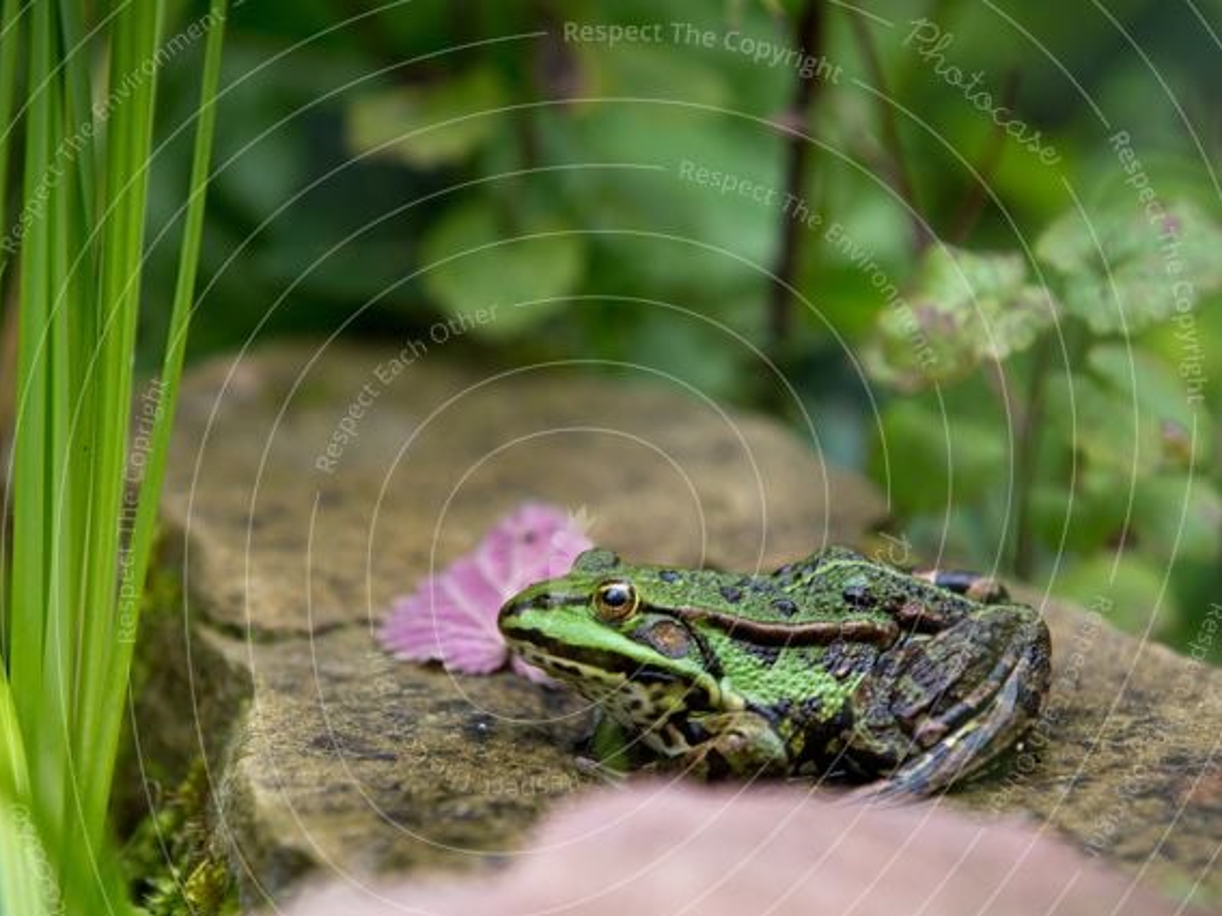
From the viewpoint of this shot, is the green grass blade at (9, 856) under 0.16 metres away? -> No
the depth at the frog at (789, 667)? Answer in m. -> Roughly 0.326 metres
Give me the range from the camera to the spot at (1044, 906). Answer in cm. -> Roughly 30.7 centimetres
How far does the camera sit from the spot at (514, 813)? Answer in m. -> Roughly 0.313 metres
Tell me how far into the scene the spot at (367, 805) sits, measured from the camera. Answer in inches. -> Roughly 12.3 inches
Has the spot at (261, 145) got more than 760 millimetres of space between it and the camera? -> No
